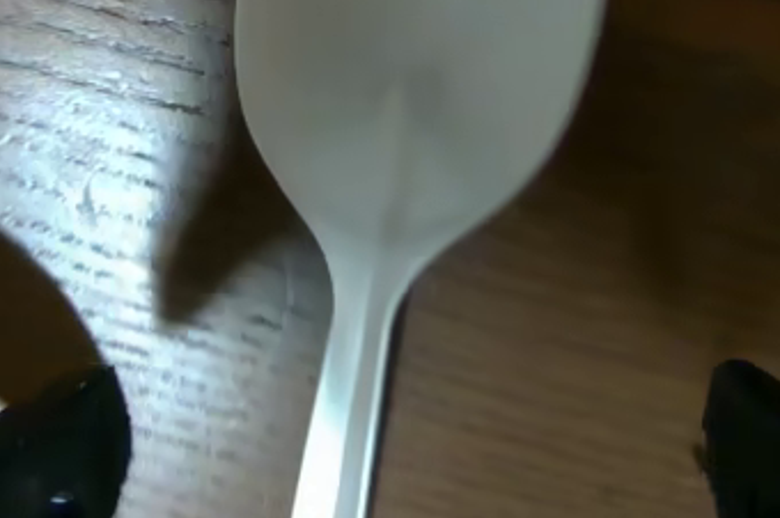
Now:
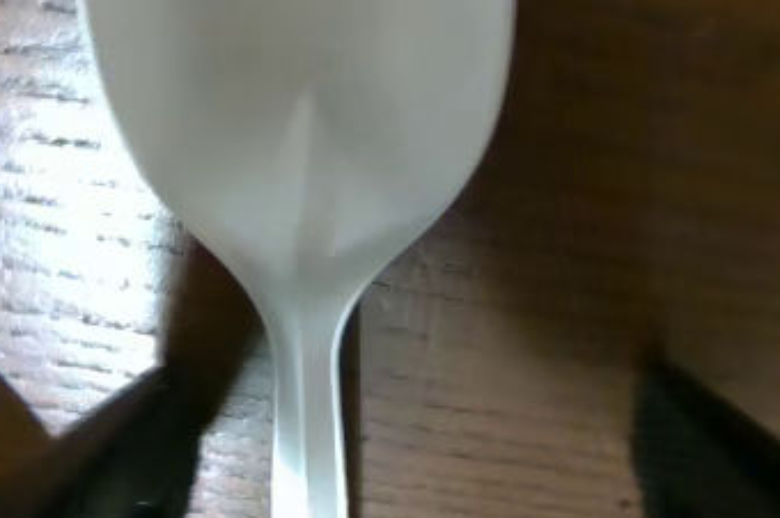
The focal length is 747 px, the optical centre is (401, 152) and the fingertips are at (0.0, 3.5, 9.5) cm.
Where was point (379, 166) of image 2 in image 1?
[457, 155]
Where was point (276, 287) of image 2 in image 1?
[350, 254]
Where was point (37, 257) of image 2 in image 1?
[132, 207]
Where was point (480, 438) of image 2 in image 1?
[490, 416]
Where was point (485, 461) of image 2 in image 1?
[490, 438]
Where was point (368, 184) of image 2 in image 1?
[445, 170]
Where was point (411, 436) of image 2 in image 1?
[431, 408]
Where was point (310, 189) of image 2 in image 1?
[397, 168]
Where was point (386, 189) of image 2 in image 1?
[461, 175]
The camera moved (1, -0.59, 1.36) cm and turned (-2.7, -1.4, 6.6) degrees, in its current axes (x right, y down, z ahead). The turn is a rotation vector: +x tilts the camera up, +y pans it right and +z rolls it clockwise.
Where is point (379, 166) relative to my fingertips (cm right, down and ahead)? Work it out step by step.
Same point in image 1: (457, 155)
Lens distortion: small
With the camera's turn undone = (457, 155) rotated by (2.7, 1.4, -6.6) degrees = (473, 112)
Shift in x = 473 − 379 = 94 px
Pixels from centre = 473 − 401 = 72 px
Depth = (focal length × move right − pixels from centre × move ahead) / shift = (747 × 1 − 72 × 1.36) / 94 = (747 − 97.92) / 94 = 649.08 / 94 = 6.9 cm
Right of the camera = (x − centre x) × depth / focal length = (379 − 401) × 6.9 / 747 = -0.2 cm
Down from the camera = (y − centre y) × depth / focal length = (166 − 152) × 6.9 / 747 = 0.1 cm
From the fingertips = (right, down, depth) − fingertips = (-0.2, 0.1, 6.9) − (0.0, 3.5, 9.5) = (-0.2, -3.4, -2.6) cm
Is that point where the fingertips would close? no
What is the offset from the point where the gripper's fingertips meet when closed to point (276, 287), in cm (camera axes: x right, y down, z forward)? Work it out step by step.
Same point in image 1: (350, 254)
Lens distortion: small
With the camera's turn undone = (350, 254) rotated by (2.7, 1.4, -6.6) degrees = (378, 222)
Shift in x = 378 − 276 = 102 px
Pixels from centre = 378 − 401 = -23 px
Depth = (focal length × move right − pixels from centre × move ahead) / shift = (747 × 1 − (-23) × 1.36) / 102 = (747 − (-31.28)) / 102 = 778.28 / 102 = 7.6 cm
Right of the camera = (x − centre x) × depth / focal length = (276 − 401) × 7.6 / 747 = -1.3 cm
Down from the camera = (y − centre y) × depth / focal length = (287 − 152) × 7.6 / 747 = 1.4 cm
From the fingertips = (right, down, depth) − fingertips = (-1.3, 1.4, 7.6) − (0.0, 3.5, 9.5) = (-1.3, -2.1, -1.9) cm
Is that point where the fingertips would close? no
